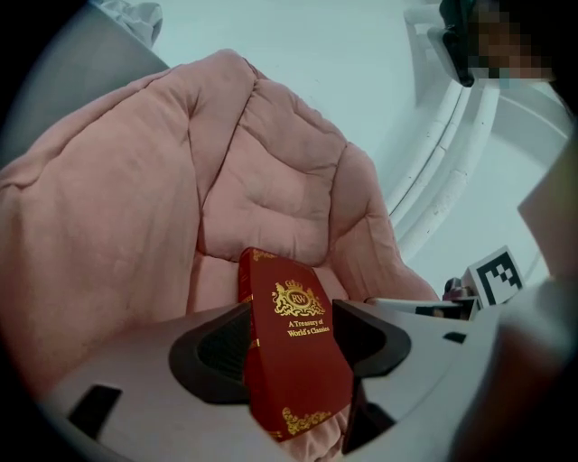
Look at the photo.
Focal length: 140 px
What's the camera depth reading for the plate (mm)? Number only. no plate in view
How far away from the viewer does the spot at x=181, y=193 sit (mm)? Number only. 110
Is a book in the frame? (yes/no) yes
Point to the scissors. scissors not visible
